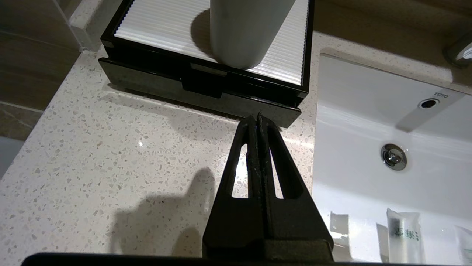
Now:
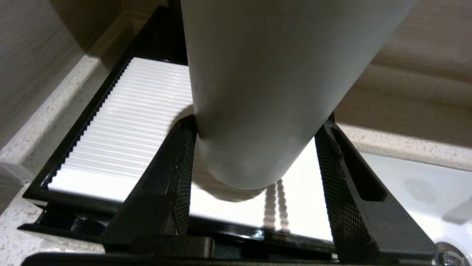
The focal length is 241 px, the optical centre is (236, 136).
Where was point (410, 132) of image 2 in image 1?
[378, 46]
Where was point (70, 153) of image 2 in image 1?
[124, 17]
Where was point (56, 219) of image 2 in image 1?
[120, 57]
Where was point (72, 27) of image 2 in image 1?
out of view
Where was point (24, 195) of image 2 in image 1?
[100, 38]
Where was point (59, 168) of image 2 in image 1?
[119, 26]
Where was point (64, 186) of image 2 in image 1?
[124, 36]
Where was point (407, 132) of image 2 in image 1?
[376, 46]
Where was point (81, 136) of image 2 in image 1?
[129, 7]
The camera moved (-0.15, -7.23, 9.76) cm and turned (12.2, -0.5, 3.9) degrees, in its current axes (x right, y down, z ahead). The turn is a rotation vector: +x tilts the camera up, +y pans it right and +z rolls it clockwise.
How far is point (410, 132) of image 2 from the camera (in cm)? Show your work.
Match in image 1: (378, 46)
Lens distortion: small
Corrected for the turn = (378, 46) rotated by (-12.2, 0.5, -3.9) degrees = (368, 92)
Parallax in x = 368 − 410 = -42 px
Pixels from centre = 368 − 236 = 132 px
Depth = (focal length × move right − pixels from centre × move ahead) / parallax = (241 × (-0.15) − 132 × 9.76) / (-42) = (-36.15 − 1288.32) / (-42) = -1324.47 / (-42) = 31.5 cm
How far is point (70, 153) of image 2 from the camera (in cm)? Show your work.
Match in image 1: (124, 17)
Lens distortion: small
Corrected for the turn = (124, 17) rotated by (-12.2, 0.5, -3.9) degrees = (129, 83)
Parallax in y = 83 − 153 = -70 px
Pixels from centre = 83 − 136 = -53 px
Depth = (focal length × move down − pixels from centre × move ahead) / parallax = (241 × (-7.23) − (-53) × 9.76) / (-70) = (-1742.43 − (-517.28)) / (-70) = -1225.15 / (-70) = 17.5 cm
